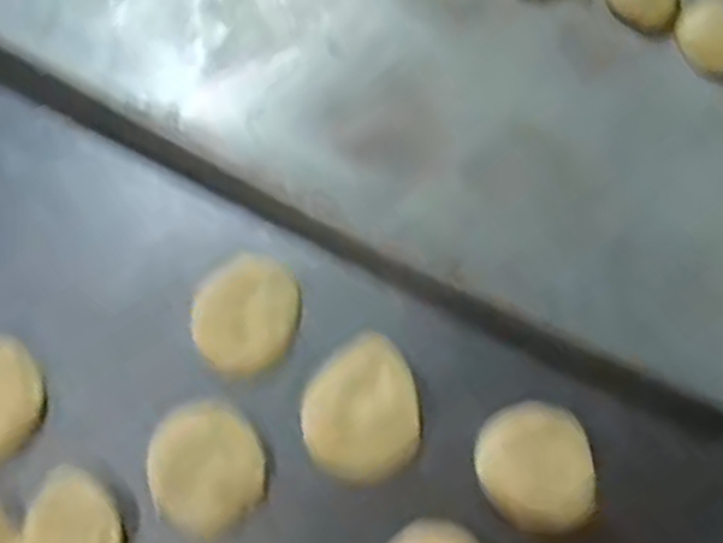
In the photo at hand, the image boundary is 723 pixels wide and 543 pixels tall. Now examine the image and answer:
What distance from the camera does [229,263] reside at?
0.577 m

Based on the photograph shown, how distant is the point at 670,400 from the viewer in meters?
0.509

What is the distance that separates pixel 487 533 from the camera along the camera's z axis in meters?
0.522

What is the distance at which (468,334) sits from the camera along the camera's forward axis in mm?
546

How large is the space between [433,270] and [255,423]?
0.155 m

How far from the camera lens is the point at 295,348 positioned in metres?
0.565

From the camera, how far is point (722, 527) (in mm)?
482

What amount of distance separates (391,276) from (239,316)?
106 millimetres

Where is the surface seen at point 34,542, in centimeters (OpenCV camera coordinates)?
(-20.3, 16.9, 54.2)

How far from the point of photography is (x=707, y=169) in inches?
22.56

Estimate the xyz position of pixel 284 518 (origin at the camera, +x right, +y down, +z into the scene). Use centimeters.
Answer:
(-4.8, 15.7, 54.1)

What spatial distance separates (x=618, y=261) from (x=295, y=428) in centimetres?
24.6

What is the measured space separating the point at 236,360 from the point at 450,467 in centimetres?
15.8

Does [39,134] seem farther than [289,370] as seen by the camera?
Yes

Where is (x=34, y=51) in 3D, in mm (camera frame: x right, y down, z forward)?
(-239, -162, 622)

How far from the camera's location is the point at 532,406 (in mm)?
530

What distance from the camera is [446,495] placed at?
0.530 m

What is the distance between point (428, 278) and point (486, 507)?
0.151 meters

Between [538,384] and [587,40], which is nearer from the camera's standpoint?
[538,384]

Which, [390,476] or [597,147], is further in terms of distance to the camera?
[597,147]

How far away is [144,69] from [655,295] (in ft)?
1.324
